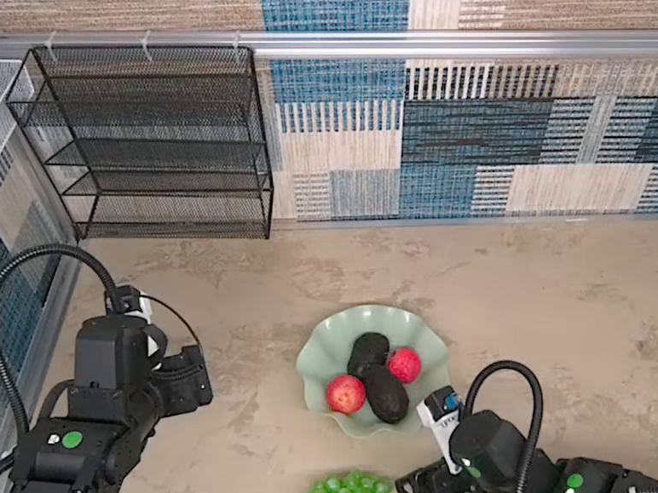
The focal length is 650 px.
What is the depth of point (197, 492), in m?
0.909
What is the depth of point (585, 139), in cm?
114.7
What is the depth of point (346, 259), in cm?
119.5
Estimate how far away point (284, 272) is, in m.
1.176
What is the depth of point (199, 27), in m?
0.958
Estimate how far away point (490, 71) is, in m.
1.042
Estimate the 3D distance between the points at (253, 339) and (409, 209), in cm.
40.6
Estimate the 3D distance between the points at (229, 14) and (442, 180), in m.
0.482
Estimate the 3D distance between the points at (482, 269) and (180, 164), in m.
0.579
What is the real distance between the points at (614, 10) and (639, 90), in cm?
16.3
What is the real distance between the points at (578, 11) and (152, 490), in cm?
92.7
